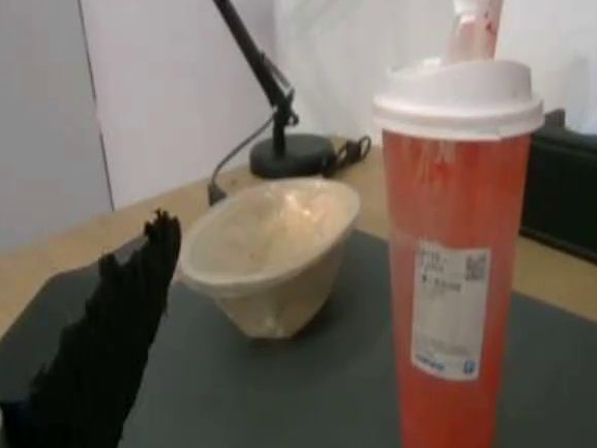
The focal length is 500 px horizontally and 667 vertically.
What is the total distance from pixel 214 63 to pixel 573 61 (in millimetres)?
770

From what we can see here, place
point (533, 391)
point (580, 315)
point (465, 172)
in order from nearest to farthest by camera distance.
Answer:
point (465, 172), point (533, 391), point (580, 315)

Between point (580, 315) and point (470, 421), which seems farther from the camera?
point (580, 315)

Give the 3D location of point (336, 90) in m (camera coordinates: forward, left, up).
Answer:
(1.016, -0.080, 0.202)

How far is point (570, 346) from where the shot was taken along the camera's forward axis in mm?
406

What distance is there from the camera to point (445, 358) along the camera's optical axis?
265 millimetres

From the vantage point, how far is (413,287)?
0.868 feet

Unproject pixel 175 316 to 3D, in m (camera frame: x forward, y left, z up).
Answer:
(0.507, 0.120, -0.068)

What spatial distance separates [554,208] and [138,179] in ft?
3.003

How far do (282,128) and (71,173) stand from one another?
52.2 centimetres

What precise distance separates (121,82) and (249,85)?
27.1 centimetres

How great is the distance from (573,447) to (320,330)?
0.732ft

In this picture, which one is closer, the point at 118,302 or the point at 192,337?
the point at 118,302

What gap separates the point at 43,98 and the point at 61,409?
1.107 m

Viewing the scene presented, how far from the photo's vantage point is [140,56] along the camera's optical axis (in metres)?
1.108

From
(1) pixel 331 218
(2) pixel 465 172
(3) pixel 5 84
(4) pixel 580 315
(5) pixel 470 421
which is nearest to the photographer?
(2) pixel 465 172

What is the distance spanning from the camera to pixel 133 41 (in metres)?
1.098

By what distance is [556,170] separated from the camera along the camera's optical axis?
0.527 metres

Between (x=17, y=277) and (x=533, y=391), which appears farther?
(x=17, y=277)

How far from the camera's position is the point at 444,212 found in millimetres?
240

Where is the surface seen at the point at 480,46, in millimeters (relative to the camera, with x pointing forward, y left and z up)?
(226, -85, 62)

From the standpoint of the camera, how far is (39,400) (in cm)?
7.6

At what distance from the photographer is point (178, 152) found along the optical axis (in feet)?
3.835
